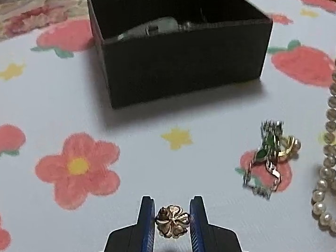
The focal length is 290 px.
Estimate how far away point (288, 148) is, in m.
0.182
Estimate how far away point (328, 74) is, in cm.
25.0
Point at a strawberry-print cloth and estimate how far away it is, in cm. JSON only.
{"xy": [32, 58], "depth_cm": 26.0}
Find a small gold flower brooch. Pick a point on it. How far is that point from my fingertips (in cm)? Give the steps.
Where the fingertips would meet: pixel (172, 209), depth ≈ 13.1 cm
Small gold flower brooch: pixel (172, 221), depth ≈ 12.9 cm
Forward = object depth - fingertip depth = 12.9 - 13.1 = -0.2 cm
Right of the fingertips ≈ 0.0 cm
Down from the fingertips ≈ 0.5 cm
Straight-line distance = √(forward² + right² + down²) = √((-0.2)² + 0.0² + 0.5²) = 0.5 cm
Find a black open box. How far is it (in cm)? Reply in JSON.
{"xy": [177, 34], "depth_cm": 18.0}
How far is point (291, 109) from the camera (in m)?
0.213
